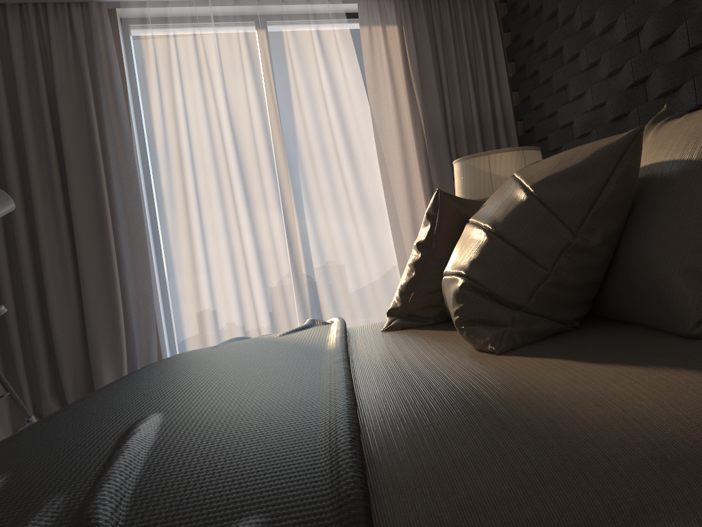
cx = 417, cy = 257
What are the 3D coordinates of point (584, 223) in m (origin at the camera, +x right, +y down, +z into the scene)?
(0.33, -0.07, 1.20)

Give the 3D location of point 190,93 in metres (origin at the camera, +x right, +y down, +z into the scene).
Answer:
(-1.36, -0.98, 3.61)

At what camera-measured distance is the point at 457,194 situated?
9.56 feet

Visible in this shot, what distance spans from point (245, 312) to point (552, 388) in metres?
3.04

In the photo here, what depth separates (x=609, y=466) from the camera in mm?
660

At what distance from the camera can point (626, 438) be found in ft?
2.30

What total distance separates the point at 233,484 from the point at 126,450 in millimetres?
196

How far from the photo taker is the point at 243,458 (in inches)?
28.6

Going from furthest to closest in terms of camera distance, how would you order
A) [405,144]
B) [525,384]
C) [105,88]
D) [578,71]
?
[405,144] → [105,88] → [578,71] → [525,384]

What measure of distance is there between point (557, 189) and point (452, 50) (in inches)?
123

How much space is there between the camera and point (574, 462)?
67 cm

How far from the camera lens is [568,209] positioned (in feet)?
3.94

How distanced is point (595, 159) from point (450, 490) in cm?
75

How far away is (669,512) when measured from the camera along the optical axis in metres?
0.60

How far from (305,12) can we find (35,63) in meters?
1.56

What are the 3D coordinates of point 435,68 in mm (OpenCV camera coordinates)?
(126, -1283, 4107)

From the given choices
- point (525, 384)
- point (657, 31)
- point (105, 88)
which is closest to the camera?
point (525, 384)

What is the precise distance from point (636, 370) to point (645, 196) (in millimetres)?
439

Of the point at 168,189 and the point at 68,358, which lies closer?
the point at 68,358

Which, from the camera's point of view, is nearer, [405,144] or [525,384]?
[525,384]

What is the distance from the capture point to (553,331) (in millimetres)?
1242

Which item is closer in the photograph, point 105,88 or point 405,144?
point 105,88

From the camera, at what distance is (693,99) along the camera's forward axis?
2114 millimetres
